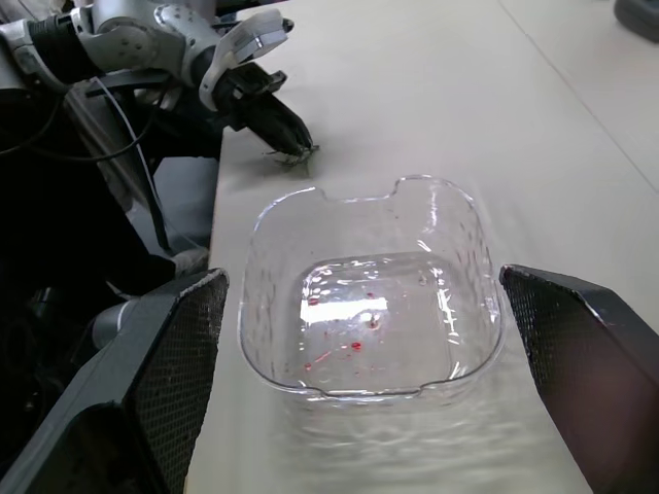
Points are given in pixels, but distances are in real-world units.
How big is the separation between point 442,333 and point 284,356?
0.117 m

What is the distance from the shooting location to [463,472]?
0.237 metres

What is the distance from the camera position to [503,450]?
0.240 meters

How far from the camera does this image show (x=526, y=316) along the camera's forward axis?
9.1cm

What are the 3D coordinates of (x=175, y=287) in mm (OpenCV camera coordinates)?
(-30, 8, 80)

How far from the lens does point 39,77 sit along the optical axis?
376 mm

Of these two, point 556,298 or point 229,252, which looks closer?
point 556,298

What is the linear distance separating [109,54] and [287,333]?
1.028 feet

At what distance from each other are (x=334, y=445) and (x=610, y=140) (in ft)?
1.188

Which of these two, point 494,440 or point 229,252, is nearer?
point 494,440

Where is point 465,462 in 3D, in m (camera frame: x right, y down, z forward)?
(0.082, 0.129, 0.240)

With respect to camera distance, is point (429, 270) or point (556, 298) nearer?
point (556, 298)

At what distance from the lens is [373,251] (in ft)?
1.129

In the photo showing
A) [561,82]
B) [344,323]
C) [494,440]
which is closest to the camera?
[494,440]

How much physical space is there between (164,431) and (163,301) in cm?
2.2

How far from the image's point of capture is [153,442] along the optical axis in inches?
2.39

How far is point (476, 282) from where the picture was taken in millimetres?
299

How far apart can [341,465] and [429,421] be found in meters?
0.063

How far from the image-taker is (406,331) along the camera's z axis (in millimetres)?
298

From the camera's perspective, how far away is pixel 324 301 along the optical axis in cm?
32.5

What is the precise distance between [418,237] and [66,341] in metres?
0.340

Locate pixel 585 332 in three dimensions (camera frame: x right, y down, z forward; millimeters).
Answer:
(44, 15, 69)

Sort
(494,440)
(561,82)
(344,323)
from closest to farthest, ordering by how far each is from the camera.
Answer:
1. (494,440)
2. (344,323)
3. (561,82)
